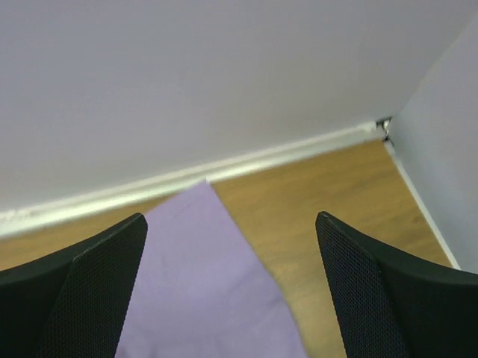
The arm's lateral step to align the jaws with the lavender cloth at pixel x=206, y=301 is 3.3cm to the left.
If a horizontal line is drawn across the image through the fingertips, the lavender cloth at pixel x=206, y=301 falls below it.
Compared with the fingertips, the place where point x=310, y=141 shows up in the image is higher.
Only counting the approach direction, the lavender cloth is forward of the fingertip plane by 2.8cm.
